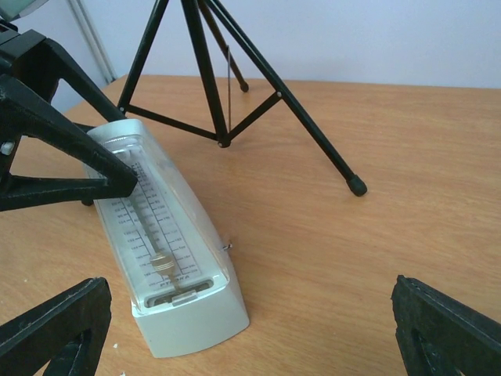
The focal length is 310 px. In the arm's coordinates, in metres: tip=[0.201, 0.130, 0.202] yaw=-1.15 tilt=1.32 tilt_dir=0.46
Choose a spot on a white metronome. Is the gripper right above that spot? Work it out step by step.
White metronome: at (169, 250)
Where the gripper would land: below the picture
Error right in the picture ≈ -0.074 m
Error up in the picture ≈ 0.091 m
Picture right, in the arm's axes = (cos(yaw), sin(yaw)) = (cos(-1.15), sin(-1.15)) = (0.408, -0.913)
Picture up, in the arm's axes = (-sin(yaw), cos(yaw)) = (0.913, 0.408)
Move = error right × picture right + error up × picture up = -0.074 × (0.408, -0.913) + 0.091 × (0.913, 0.408) = (0.053, 0.105) m
Target = tip + move = (0.201, 0.130) + (0.053, 0.105) = (0.254, 0.235) m
Length of the move = √(0.053² + 0.105²) = 0.118 m
Lined up (within 0.02 m)? 0.118 ≥ 0.02, so no
